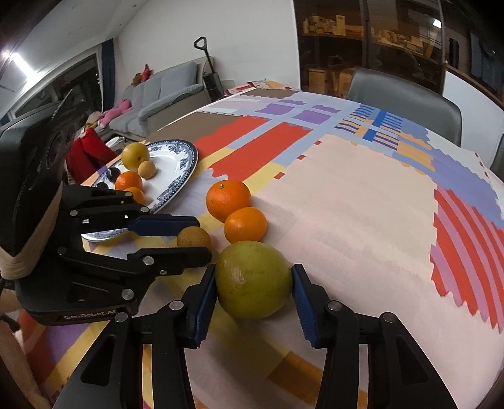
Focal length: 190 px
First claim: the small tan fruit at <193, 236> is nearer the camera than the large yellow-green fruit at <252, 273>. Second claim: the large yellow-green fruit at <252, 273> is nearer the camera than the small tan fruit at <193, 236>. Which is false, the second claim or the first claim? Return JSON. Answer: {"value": "the first claim"}
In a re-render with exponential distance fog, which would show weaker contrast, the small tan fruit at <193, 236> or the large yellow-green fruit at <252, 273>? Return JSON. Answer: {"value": "the small tan fruit"}
